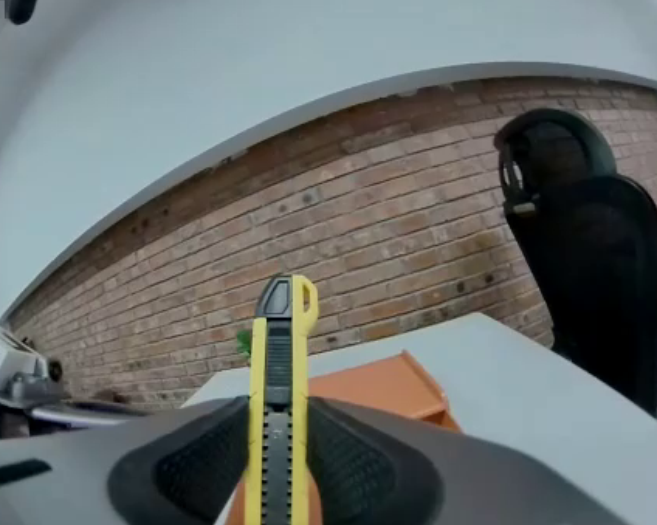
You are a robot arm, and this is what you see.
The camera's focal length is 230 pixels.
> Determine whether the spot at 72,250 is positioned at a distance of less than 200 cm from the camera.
Yes.
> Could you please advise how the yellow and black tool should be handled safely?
Keep the blade retracted and hold it firmly by the handle.
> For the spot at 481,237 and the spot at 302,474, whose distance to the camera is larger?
spot at 481,237
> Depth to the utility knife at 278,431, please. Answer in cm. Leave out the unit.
9.6
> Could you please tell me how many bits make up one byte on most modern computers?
Eight bits
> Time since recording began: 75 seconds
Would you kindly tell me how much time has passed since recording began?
75 seconds
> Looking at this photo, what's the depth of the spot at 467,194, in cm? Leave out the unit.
73.1
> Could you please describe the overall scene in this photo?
A gripper with dark pads is in the foreground, holding a yellow and black object upright. Behind it are a white table with an orange item on it and a black mesh chair to the right. A brick wall runs across the background, with a plain pale surface above it.
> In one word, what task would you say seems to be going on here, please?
Grasping
